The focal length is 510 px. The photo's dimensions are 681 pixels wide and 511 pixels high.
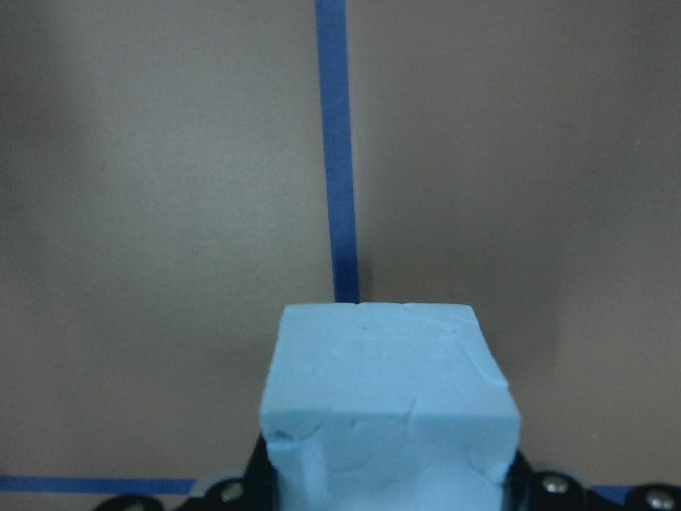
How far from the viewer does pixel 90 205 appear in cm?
19.9

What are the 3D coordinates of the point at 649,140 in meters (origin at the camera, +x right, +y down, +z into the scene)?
(0.107, -0.040, 0.174)

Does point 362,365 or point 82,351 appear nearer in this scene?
point 362,365

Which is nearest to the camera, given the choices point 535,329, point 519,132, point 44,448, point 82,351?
point 519,132

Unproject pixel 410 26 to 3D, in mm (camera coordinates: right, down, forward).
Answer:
(23, -76, 168)

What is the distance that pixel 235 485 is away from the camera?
109 millimetres

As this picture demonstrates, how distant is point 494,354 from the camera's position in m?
0.206

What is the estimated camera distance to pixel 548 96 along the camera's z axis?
0.172 m

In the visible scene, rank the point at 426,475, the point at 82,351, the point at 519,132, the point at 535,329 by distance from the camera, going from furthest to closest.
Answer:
the point at 82,351 > the point at 535,329 > the point at 519,132 > the point at 426,475

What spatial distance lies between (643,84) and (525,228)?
6.0cm

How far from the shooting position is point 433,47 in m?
0.170

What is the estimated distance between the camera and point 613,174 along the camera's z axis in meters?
0.179

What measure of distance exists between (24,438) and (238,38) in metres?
0.211

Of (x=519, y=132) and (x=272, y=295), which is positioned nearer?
(x=519, y=132)

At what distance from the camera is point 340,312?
162 millimetres

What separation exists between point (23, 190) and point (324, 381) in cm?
15.2

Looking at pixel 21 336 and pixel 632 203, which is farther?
pixel 21 336

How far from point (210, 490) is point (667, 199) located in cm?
17.6

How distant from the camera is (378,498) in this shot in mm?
119

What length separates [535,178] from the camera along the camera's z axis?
18.1 cm

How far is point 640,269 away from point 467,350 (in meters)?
0.094

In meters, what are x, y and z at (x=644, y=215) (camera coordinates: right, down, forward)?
(0.110, -0.015, 0.182)

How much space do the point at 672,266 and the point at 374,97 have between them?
127 mm
